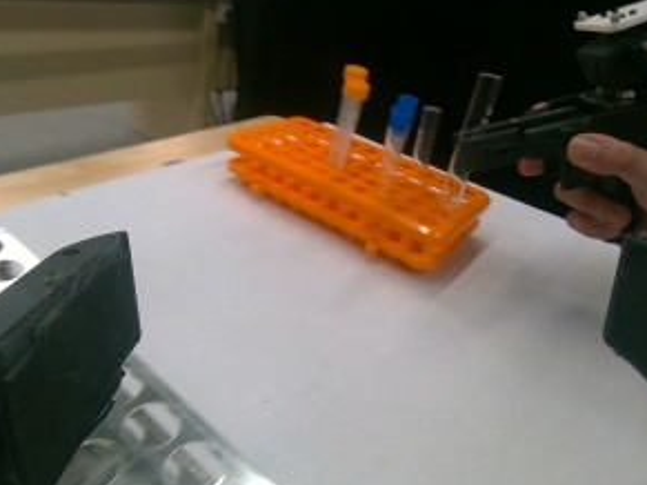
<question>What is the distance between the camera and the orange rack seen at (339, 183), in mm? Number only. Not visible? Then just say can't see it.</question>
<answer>430</answer>
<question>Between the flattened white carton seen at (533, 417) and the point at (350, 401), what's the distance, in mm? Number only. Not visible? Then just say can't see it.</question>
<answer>can't see it</answer>
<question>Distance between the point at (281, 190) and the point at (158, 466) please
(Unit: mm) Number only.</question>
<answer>329</answer>
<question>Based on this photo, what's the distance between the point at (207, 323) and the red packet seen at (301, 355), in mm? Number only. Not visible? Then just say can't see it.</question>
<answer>can't see it</answer>
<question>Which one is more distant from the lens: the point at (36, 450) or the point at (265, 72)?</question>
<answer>point at (265, 72)</answer>
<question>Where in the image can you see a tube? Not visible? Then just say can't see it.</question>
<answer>(479, 107)</answer>
